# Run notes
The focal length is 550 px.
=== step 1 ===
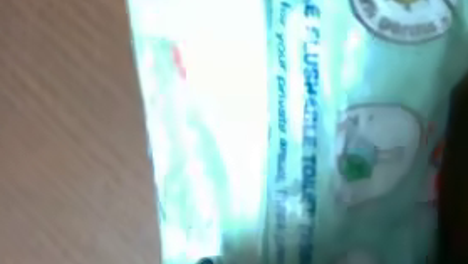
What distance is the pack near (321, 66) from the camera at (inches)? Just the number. 2.5
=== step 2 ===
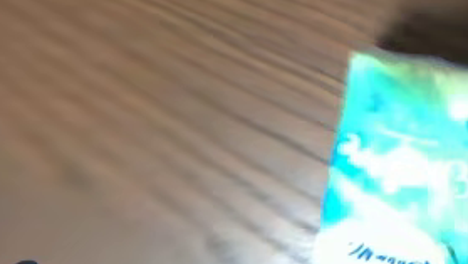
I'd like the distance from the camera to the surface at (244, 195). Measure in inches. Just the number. 8.9
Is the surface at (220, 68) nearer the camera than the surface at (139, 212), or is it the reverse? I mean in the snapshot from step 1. surface at (220, 68)
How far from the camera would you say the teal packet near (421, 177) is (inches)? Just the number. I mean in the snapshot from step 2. 6.2
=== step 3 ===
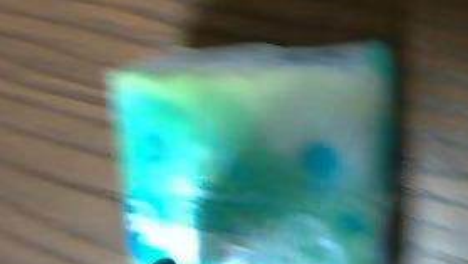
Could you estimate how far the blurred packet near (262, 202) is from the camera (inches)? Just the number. 4.0
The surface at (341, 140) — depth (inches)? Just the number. 3.8
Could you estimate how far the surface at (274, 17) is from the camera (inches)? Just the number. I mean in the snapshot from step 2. 8.2
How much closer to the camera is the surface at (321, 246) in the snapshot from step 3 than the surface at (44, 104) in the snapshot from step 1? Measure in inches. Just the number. 1.8
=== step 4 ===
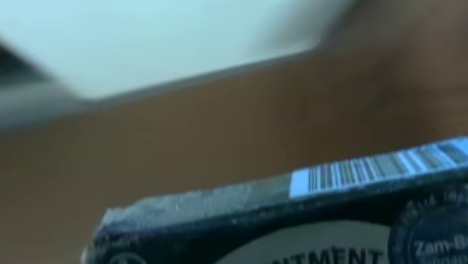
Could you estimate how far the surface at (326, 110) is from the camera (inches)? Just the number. 32.9
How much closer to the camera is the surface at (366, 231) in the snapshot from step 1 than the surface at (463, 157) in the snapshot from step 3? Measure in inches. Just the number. 1.8
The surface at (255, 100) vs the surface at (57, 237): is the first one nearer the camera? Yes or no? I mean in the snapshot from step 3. yes
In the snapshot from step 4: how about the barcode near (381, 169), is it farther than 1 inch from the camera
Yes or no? yes
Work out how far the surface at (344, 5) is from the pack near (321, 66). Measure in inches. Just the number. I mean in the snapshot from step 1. 0.3
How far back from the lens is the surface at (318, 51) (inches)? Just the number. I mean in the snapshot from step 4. 31.3
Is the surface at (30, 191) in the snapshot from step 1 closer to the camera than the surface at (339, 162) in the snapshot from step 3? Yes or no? no
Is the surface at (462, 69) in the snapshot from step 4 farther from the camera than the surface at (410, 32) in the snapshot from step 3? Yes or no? yes
